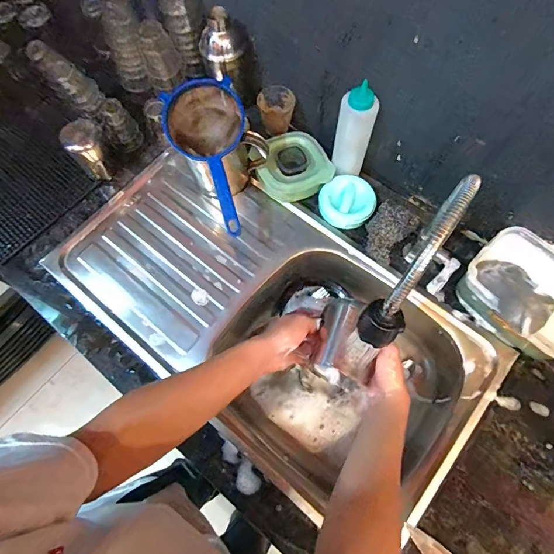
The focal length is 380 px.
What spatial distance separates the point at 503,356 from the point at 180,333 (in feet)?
1.741

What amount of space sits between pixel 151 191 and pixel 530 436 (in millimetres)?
794

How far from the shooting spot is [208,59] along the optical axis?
0.699 m

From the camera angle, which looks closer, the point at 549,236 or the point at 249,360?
the point at 249,360

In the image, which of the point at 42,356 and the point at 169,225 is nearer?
the point at 169,225

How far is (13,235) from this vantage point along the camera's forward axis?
2.341ft

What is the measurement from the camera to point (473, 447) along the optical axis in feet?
1.865

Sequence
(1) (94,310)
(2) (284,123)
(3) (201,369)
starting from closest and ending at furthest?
(3) (201,369), (1) (94,310), (2) (284,123)

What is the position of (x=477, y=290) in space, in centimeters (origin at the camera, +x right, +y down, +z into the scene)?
(30.9, 2.1, 57.8)

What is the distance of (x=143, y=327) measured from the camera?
2.152ft

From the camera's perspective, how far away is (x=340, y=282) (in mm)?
762

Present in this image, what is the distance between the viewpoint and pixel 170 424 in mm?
432

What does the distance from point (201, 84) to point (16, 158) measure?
568mm

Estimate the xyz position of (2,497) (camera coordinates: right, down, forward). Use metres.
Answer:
(-0.200, 0.161, 0.274)

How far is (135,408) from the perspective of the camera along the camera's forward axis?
42.0 cm

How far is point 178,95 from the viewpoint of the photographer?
62.9 centimetres

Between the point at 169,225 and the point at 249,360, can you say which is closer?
the point at 249,360

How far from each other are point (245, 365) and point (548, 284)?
496 mm

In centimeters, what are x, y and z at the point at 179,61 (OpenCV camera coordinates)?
(-19.8, -43.8, 76.2)

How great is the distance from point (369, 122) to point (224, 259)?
341 millimetres

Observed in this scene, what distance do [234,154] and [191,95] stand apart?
0.118 m

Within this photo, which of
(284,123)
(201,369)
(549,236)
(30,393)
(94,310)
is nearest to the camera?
(201,369)

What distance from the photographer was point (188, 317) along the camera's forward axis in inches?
25.88
